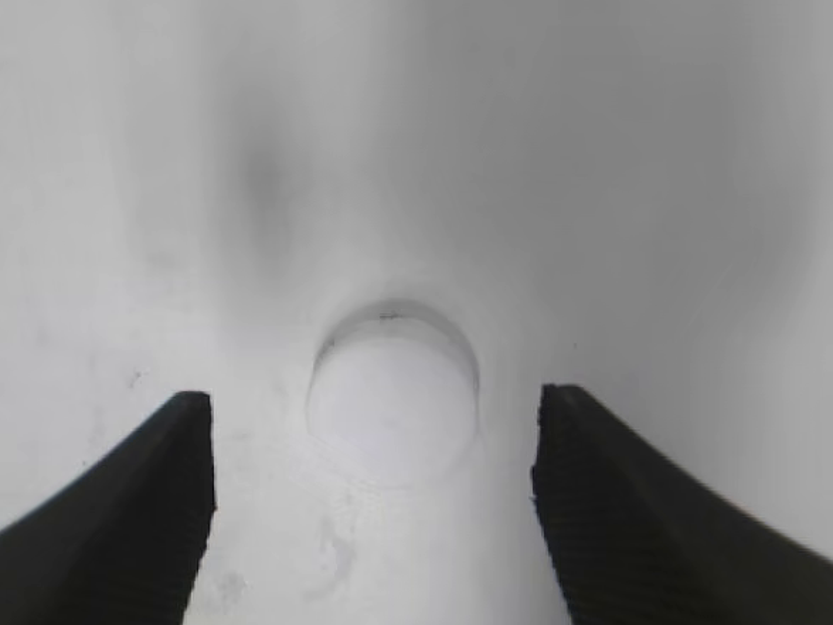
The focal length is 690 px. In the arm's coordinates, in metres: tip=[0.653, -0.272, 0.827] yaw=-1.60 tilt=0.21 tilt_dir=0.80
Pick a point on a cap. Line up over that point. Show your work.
Cap: pixel (393, 391)
Where the gripper would land: (396, 366)
Error right in the picture ≈ -0.001 m
Error up in the picture ≈ -0.007 m
Picture right, in the arm's axes = (cos(yaw), sin(yaw)) = (cos(-1.60), sin(-1.60)) = (-0.029, -1.000)
Picture up, in the arm's axes = (-sin(yaw), cos(yaw)) = (1.000, -0.029)
Move = error right · picture right + error up · picture up = -0.001 · (-0.029, -1.000) + (-0.007) · (1.000, -0.029) = (-0.007, 0.001) m
Goal = tip + move = (0.653, -0.272) + (-0.007, 0.001) = (0.646, -0.271) m
Distance to move = √((-0.007)² + 0.001²) = 0.007 m
Lined up before the move (within 0.02 m)? 0.007 < 0.02, so yes
